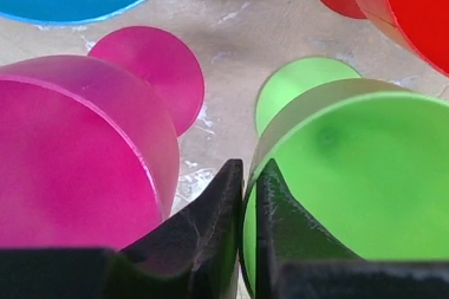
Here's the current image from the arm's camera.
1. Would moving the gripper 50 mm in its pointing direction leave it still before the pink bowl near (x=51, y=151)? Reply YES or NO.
NO
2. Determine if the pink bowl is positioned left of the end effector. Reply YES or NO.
YES
